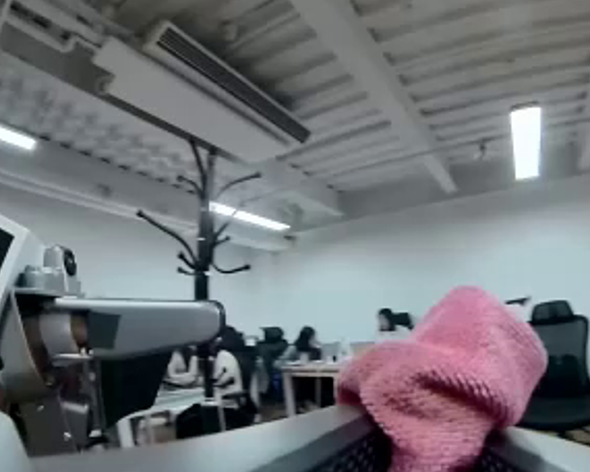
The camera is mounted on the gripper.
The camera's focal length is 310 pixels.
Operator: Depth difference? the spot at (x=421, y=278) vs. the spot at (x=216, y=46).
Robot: 1.48 metres
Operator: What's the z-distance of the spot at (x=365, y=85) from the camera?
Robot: 2.01 metres
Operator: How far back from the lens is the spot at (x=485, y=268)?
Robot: 3.03 metres
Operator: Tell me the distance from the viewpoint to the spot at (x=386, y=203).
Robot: 4.16 metres
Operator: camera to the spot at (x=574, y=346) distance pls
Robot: 1.42 metres
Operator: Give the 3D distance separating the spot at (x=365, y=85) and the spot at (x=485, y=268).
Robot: 2.40 metres
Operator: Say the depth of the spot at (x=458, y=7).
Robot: 1.50 metres
